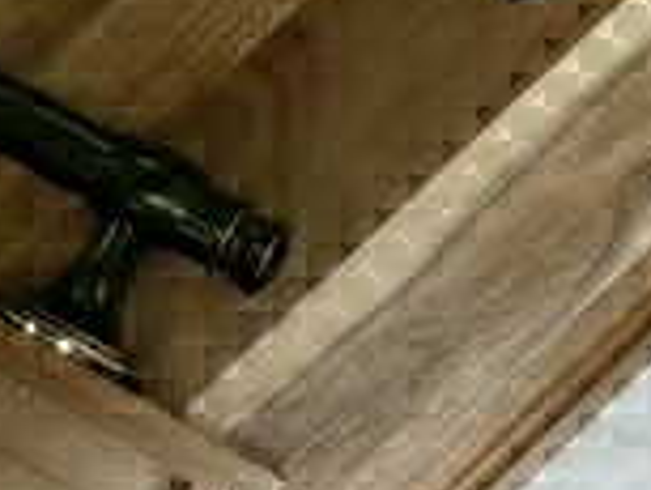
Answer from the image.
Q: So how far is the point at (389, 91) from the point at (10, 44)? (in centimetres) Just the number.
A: 12.9
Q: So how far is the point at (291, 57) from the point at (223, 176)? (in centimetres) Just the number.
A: 4.7
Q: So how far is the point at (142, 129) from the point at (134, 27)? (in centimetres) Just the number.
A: 3.5
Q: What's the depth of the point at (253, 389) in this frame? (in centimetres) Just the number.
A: 42.6
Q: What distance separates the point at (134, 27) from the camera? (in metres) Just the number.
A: 0.440
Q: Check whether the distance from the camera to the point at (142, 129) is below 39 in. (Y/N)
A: Y
